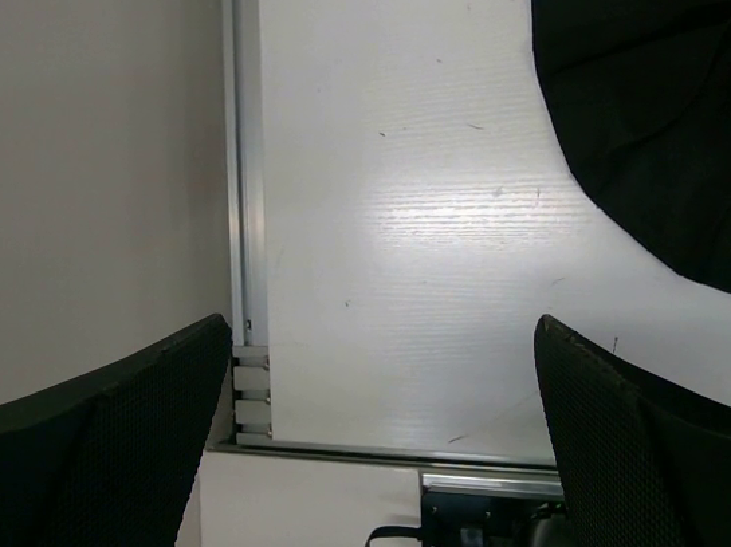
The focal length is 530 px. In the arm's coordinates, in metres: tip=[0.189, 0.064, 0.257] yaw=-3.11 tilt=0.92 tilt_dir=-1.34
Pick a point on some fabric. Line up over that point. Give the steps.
Fabric: at (682, 46)
Going straight down, the gripper lands at: (481, 290)
Offset right in the picture ≈ 0.133 m
Offset up in the picture ≈ 0.161 m
Picture right, in the arm's axes = (cos(yaw), sin(yaw)) = (cos(-3.11), sin(-3.11)) = (-1.000, -0.032)
Picture up, in the arm's axes = (-sin(yaw), cos(yaw)) = (0.032, -1.000)
Move = offset right × picture right + offset up × picture up = 0.133 × (-1.000, -0.032) + 0.161 × (0.032, -1.000) = (-0.128, -0.165) m
Goal = tip + move = (0.189, 0.064) + (-0.128, -0.165) = (0.061, -0.101) m
Distance to move = √((-0.128)² + (-0.165)²) = 0.209 m
Lined up before moving (within 0.02 m)? 0.209 ≥ 0.02, so no
